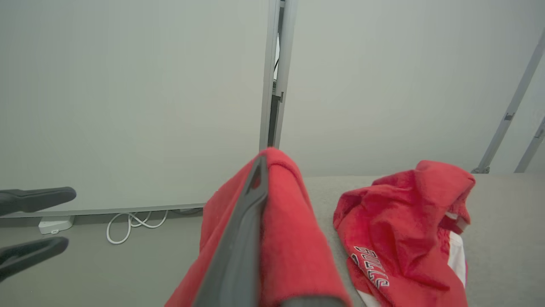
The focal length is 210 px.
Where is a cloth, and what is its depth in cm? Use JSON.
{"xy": [398, 216], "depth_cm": 23.6}
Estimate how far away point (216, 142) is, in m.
0.695
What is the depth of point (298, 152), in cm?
77.9
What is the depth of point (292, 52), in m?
0.625
